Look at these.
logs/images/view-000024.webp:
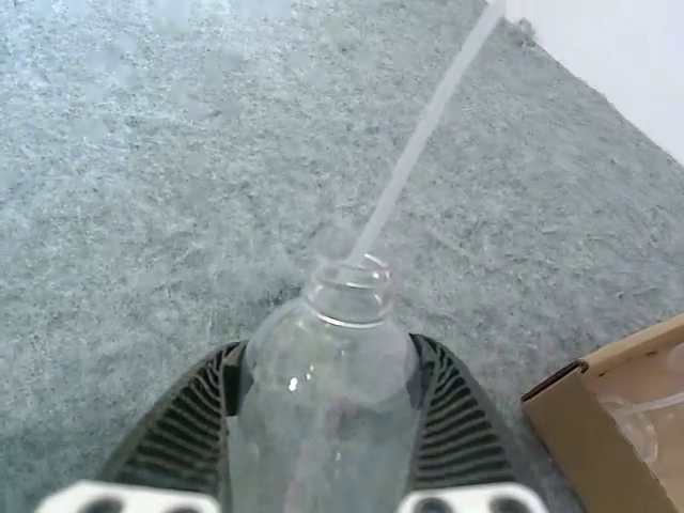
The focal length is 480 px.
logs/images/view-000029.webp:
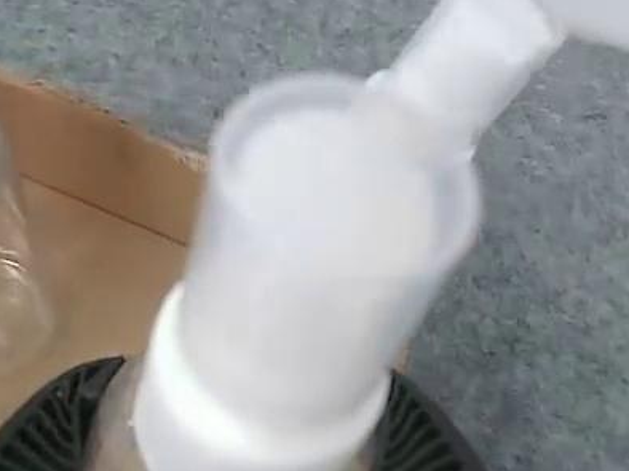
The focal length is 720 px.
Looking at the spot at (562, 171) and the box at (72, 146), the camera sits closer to the box at (72, 146).
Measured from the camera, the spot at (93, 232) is 307 mm away.
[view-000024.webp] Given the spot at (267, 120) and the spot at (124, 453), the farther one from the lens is the spot at (267, 120).
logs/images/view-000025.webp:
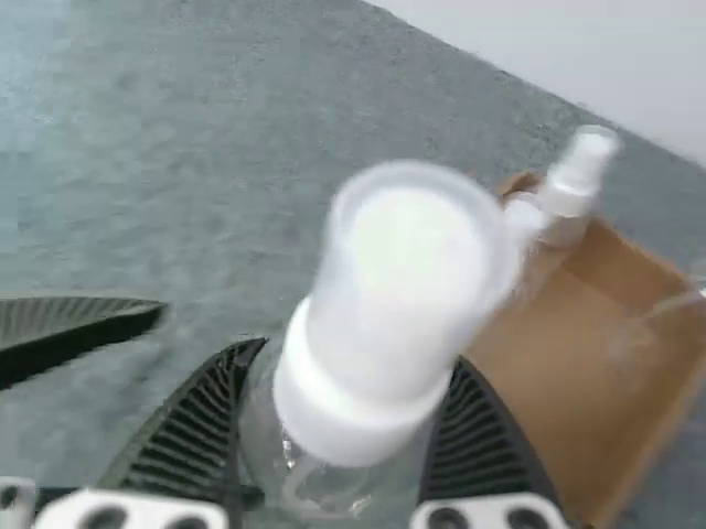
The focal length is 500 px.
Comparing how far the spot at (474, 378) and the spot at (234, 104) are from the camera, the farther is the spot at (234, 104).
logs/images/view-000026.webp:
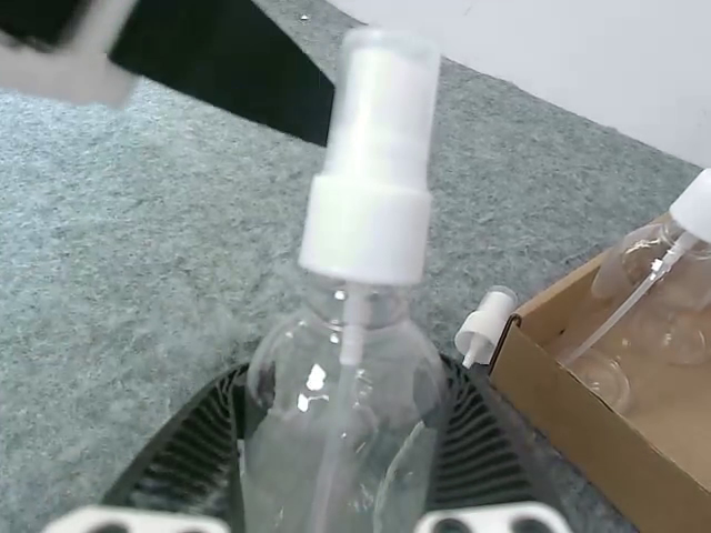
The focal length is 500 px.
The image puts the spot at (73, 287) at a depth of 294 mm.
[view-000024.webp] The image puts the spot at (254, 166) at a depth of 276 mm.
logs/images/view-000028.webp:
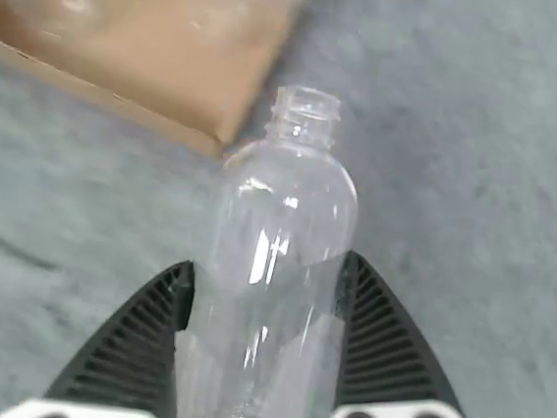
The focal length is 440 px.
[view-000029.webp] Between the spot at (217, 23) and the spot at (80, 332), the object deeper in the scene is the spot at (217, 23).
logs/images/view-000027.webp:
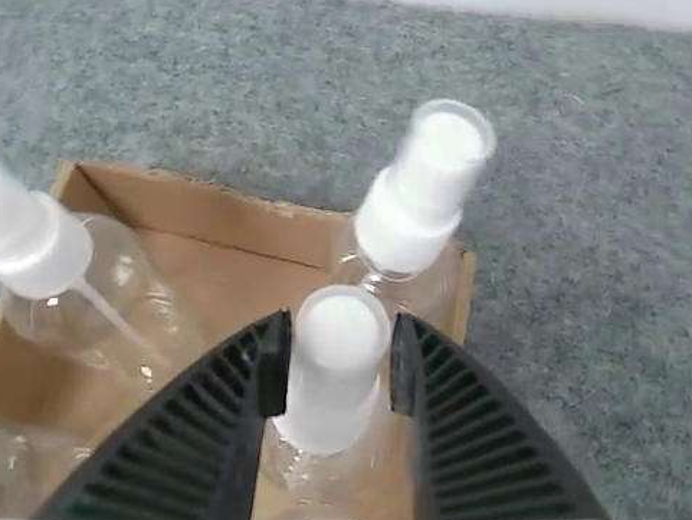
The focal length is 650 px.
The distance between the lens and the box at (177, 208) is 276 mm.
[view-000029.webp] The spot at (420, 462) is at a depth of 102 mm.
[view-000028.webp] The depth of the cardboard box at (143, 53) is 285 mm.
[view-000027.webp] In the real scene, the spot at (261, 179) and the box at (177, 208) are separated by 54 mm, point to point.
